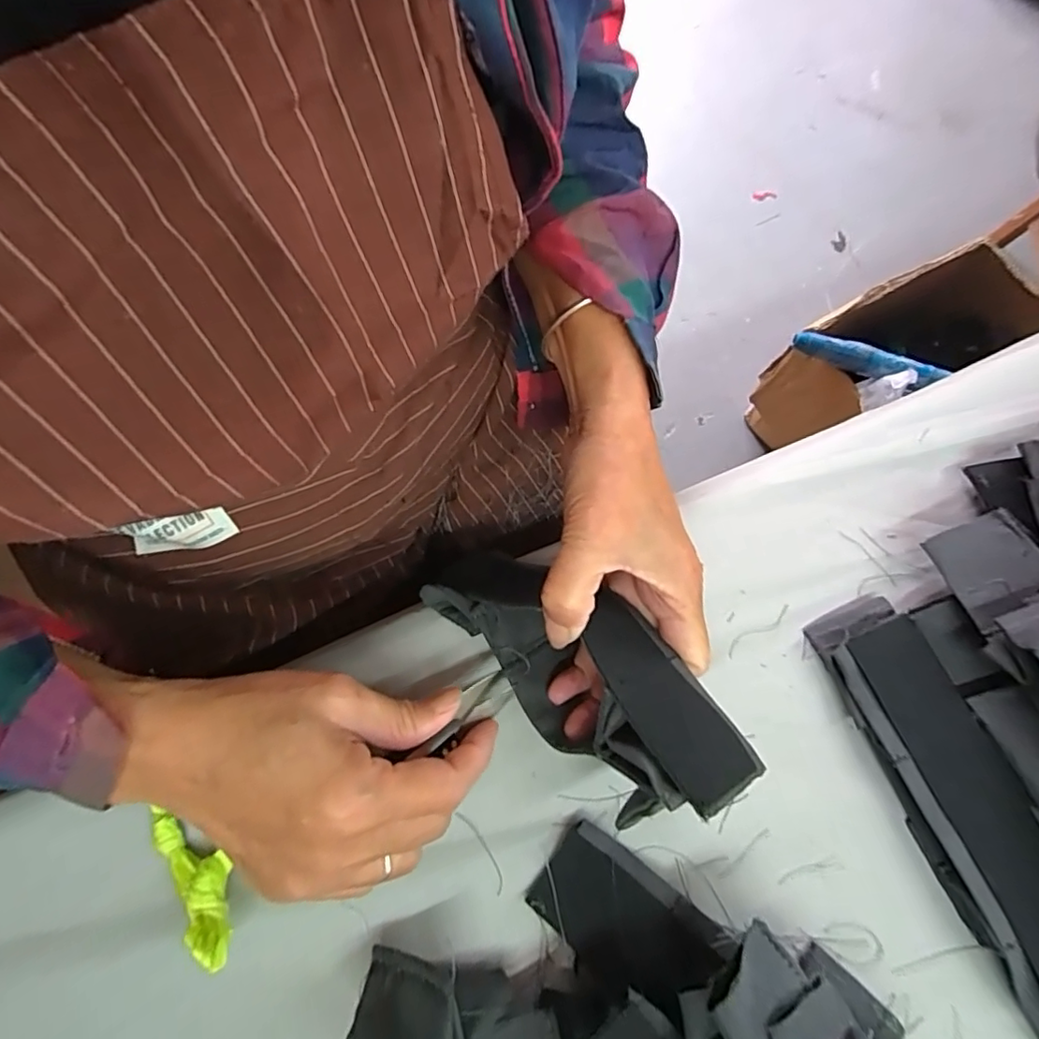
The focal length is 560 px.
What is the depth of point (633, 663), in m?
0.237
